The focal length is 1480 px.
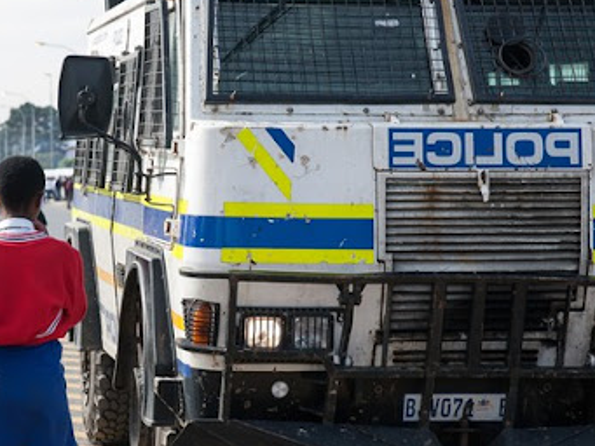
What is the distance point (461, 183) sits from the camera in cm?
683

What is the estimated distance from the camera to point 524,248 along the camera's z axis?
688cm

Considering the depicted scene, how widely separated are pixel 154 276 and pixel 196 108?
0.85 m

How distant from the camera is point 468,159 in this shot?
6.82 m

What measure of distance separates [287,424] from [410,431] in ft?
1.89

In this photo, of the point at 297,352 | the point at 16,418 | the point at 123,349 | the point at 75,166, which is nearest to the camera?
the point at 16,418

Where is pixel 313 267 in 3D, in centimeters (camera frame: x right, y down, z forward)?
(7, 20, 668)

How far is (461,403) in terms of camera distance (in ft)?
22.6

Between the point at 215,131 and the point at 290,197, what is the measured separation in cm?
45

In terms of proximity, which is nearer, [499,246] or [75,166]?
[499,246]

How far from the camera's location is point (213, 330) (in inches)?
262

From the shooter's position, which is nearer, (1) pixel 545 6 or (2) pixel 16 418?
(2) pixel 16 418

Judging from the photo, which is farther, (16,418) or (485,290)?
(485,290)

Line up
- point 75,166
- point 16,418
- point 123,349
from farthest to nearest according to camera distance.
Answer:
point 75,166
point 123,349
point 16,418

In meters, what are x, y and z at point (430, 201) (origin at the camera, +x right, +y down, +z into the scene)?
(0.60, -0.10, 6.79)

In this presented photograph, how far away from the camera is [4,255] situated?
18.6 ft

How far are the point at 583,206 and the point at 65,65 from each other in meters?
2.65

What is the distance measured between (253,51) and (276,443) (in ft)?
6.29

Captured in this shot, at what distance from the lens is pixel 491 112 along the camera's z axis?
713cm

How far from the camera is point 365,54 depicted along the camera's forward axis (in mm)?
7255

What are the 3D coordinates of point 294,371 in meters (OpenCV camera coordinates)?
(-0.02, 0.68, 6.76)

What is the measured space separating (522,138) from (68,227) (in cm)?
550

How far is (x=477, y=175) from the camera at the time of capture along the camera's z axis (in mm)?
6821
